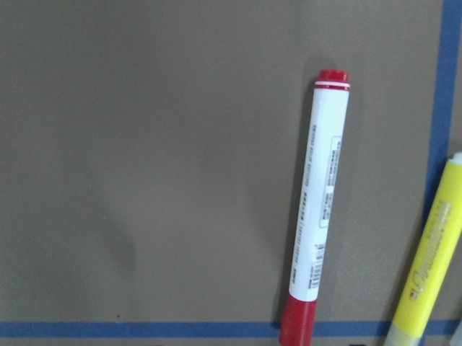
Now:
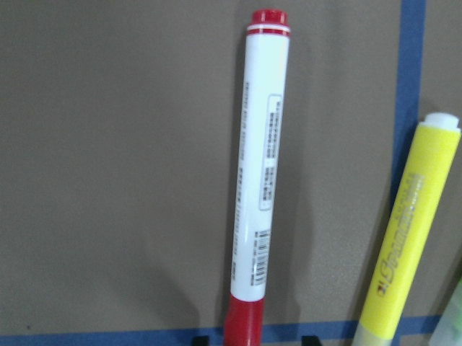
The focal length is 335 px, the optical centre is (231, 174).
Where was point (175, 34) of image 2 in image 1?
[256, 85]
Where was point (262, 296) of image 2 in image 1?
[315, 298]
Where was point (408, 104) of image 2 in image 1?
[440, 144]
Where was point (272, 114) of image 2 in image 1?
[334, 151]
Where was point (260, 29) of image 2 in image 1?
[327, 85]
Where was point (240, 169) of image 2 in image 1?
[304, 193]
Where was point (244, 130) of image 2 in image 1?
[309, 162]
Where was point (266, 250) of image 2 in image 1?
[321, 260]
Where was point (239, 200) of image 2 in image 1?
[302, 218]
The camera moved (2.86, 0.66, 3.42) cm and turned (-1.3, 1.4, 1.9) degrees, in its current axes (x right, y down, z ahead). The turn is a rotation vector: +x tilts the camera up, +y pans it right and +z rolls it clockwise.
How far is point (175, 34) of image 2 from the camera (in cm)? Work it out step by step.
In image 1: (256, 85)
Lens distortion: small
Corrected for the turn = (256, 85) rotated by (1.3, -1.4, -1.9) degrees = (245, 76)
Shift in x = 245 - 175 = 70 px
Pixels from centre = 245 - 231 = 14 px
Depth = (focal length * move right - pixels from centre * move ahead) / shift = (335 * 2.86 - 14 * 3.42) / 70 = (958.1 - 47.88) / 70 = 910.22 / 70 = 13.0 cm
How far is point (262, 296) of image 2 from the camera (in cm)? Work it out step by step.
In image 1: (315, 298)
Lens distortion: small
Corrected for the turn = (315, 298) rotated by (1.3, -1.4, -1.9) degrees = (310, 286)
Shift in x = 310 - 262 = 48 px
Pixels from centre = 310 - 231 = 79 px
Depth = (focal length * move right - pixels from centre * move ahead) / shift = (335 * 2.86 - 79 * 3.42) / 48 = (958.1 - 270.18) / 48 = 687.92 / 48 = 14.3 cm
